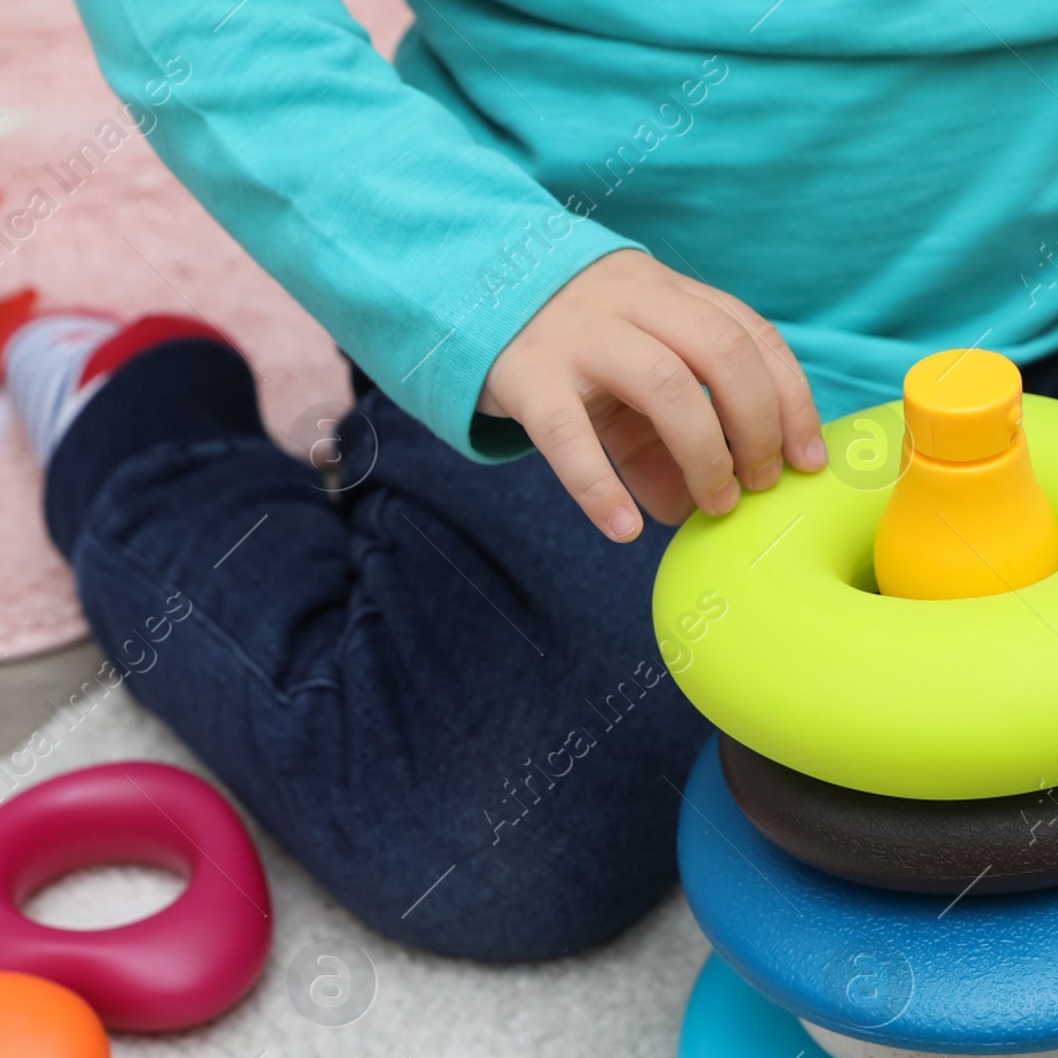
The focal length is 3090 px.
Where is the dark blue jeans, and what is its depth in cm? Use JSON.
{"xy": [575, 728], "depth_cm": 81.1}
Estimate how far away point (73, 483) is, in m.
0.90
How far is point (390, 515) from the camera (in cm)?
84.1
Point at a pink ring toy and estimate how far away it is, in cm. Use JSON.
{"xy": [128, 955], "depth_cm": 78.1}
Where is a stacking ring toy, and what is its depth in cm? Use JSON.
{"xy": [971, 655], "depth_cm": 64.6}
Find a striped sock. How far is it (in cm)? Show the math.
Position in the image: (81, 365)
Opposite edges: (14, 400), (196, 318)
Size in the image = sqrt((196 - 14)**2 + (400 - 318)**2) = 200 px
True size ~ 6.2 cm
Depth = focal length * true size / size in the image = 3090 * 6.2 / 200 = 95.8 cm
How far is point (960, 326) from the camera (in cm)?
83.8
